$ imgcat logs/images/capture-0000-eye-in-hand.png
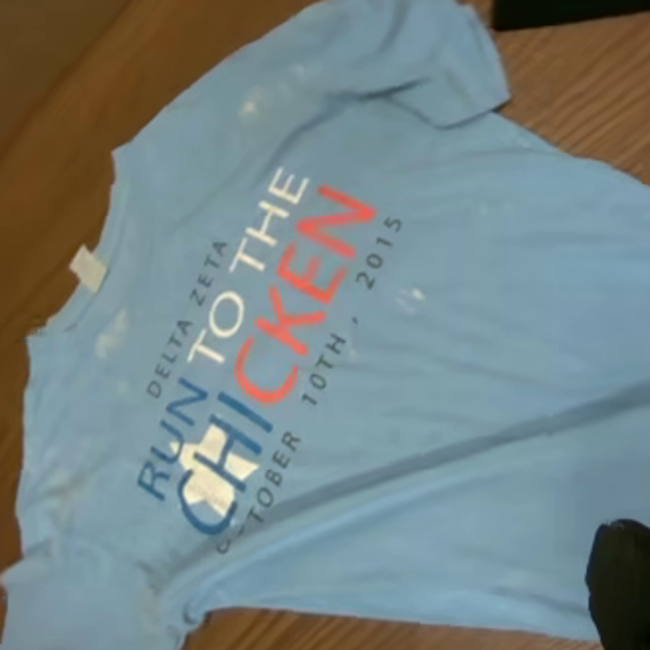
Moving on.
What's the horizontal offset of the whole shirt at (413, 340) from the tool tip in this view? right 0.09 m
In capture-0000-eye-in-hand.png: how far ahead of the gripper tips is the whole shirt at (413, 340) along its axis 0.36 m
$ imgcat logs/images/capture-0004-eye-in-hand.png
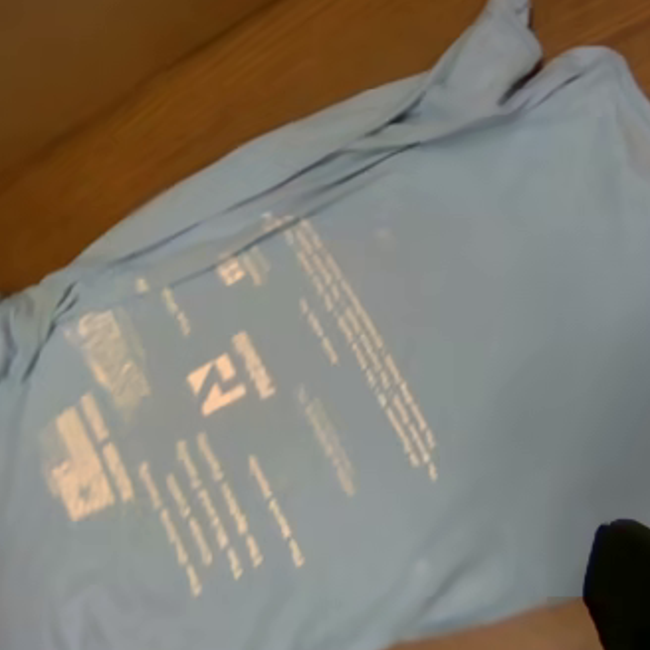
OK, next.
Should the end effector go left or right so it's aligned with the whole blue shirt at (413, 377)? right
